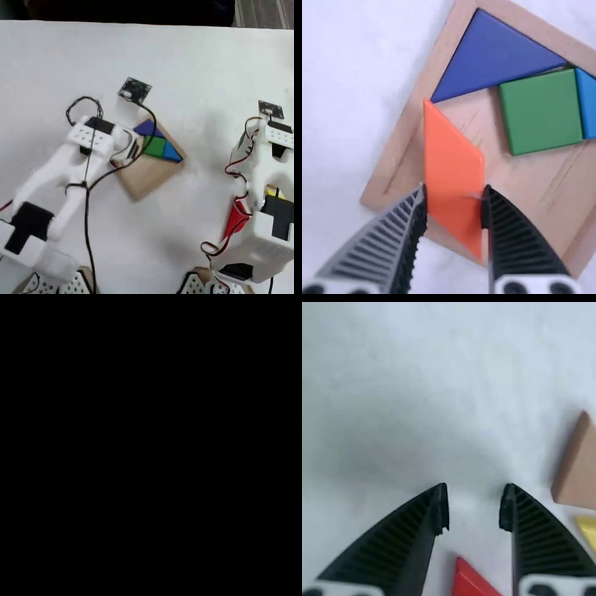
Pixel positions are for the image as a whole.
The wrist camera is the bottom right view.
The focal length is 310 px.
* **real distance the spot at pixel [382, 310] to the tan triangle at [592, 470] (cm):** 8.4
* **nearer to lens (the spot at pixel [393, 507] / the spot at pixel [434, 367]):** spot at pixel [434, 367]
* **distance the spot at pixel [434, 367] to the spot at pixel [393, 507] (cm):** 6.1
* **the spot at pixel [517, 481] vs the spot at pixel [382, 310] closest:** spot at pixel [382, 310]
